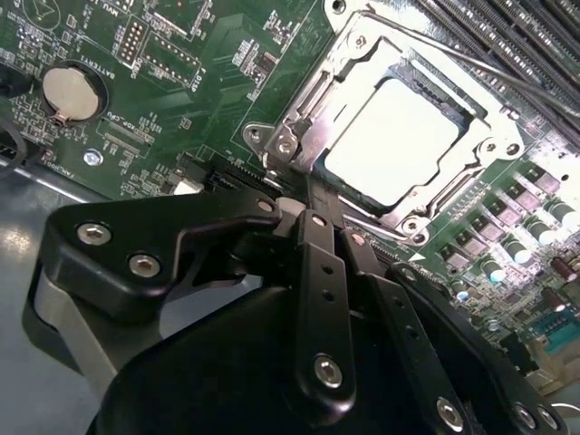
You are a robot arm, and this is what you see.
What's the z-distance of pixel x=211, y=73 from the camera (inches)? ~5.4 in.
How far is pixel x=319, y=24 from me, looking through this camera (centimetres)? ~12.8 cm.
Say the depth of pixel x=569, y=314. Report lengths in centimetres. ~20.2 cm.
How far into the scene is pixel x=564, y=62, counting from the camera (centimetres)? ~13.4 cm.
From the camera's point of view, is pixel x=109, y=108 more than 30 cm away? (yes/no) No.
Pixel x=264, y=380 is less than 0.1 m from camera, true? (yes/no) Yes.
